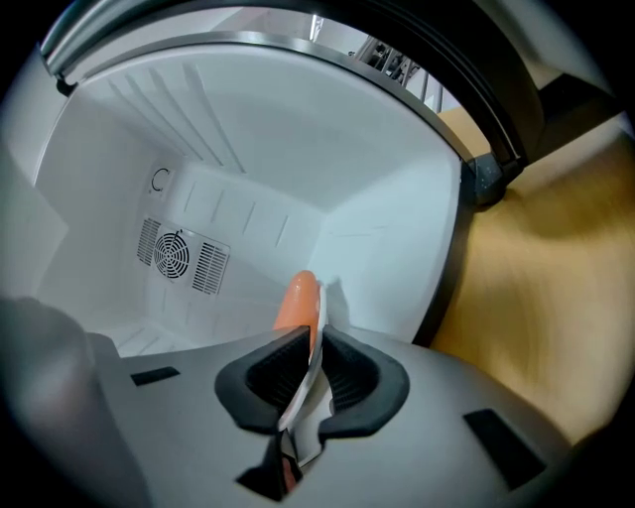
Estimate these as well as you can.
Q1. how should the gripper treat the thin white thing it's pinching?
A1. grip it gently, keep it steady

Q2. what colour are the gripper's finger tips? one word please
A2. black

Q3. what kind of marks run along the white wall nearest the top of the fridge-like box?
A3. long parallel ridges

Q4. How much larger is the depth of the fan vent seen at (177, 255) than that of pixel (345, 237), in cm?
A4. 4.1

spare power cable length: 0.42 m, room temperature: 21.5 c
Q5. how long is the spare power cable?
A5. 0.42 m

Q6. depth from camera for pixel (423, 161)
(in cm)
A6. 7.5

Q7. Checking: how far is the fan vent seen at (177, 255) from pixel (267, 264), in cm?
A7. 16.4

